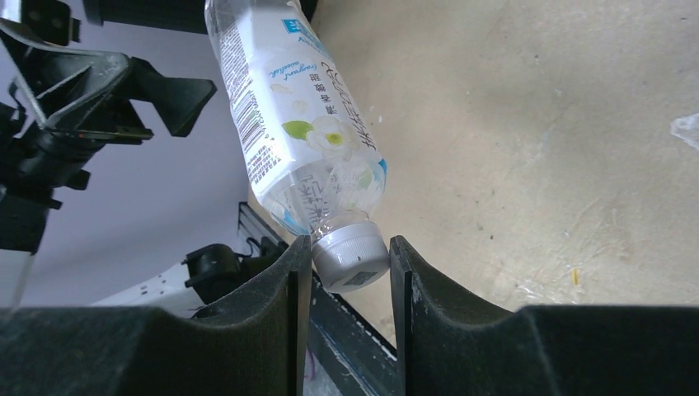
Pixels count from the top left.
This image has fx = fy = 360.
viewer distance to the point at x=148, y=242:
78.4 cm
range the point at x=482, y=219 to the point at x=80, y=261:
81.7 cm
camera depth of the point at x=80, y=261:
73.0 cm
